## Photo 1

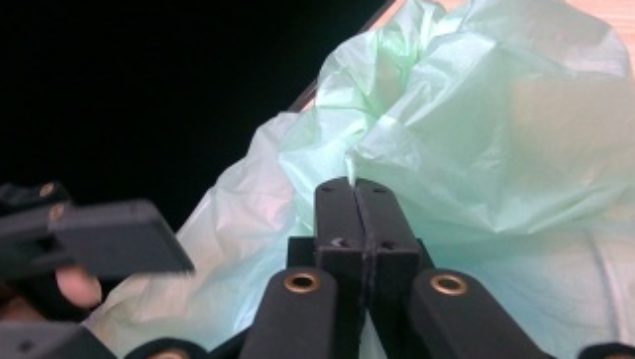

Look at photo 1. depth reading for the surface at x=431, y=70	14.9 cm.
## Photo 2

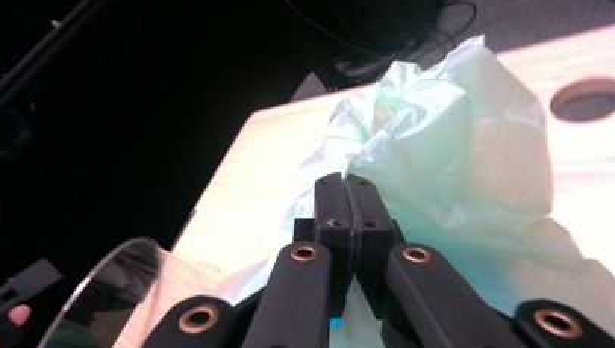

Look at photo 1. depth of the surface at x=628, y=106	14.0 cm.
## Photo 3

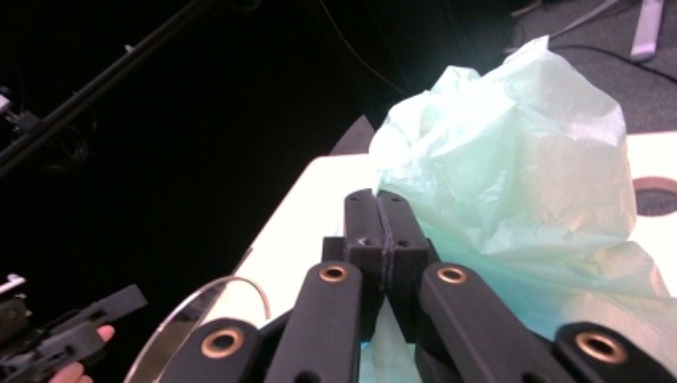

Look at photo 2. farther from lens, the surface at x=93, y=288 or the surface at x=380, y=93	The surface at x=93, y=288.
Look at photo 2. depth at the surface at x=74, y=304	28.9 cm.
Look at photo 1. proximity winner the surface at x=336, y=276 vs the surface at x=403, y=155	The surface at x=336, y=276.
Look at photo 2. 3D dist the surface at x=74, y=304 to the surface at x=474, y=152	33.9 cm.
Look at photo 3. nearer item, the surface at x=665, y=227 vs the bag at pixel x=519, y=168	The bag at pixel x=519, y=168.
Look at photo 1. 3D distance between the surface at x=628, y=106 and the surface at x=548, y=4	4.1 cm.
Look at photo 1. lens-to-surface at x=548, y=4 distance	14.3 cm.
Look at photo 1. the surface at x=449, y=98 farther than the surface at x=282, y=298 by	6.4 cm.
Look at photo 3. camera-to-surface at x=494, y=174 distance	11.5 cm.
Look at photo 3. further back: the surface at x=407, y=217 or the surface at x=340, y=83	The surface at x=340, y=83.
